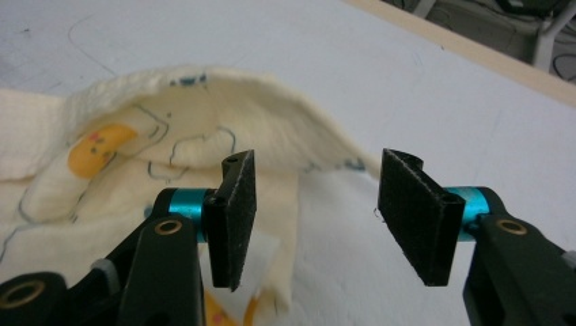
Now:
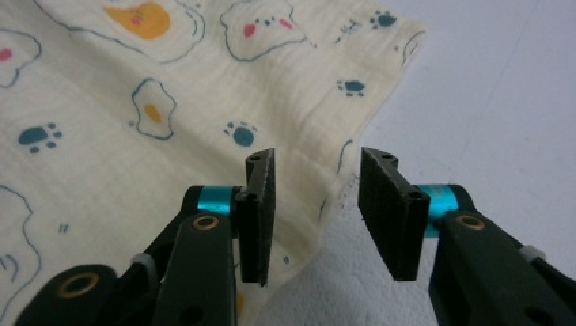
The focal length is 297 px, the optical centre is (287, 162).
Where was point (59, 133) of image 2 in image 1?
hidden
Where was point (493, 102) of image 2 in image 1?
hidden
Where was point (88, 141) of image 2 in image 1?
hidden
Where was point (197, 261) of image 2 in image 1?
on the gripper
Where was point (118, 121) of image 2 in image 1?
hidden
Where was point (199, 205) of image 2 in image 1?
on the gripper
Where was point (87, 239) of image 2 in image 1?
out of view
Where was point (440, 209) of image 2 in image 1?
on the gripper
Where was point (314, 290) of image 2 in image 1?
out of view
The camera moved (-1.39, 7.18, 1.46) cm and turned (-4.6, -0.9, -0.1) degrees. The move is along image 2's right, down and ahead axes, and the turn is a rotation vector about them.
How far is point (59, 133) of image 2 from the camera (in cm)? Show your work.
Same point in image 1: hidden, so can't triangulate
Depth by eye ≈ 12.4 cm
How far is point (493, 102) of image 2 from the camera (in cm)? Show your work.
Same point in image 1: hidden, so can't triangulate
Depth by eye ≈ 16.4 cm
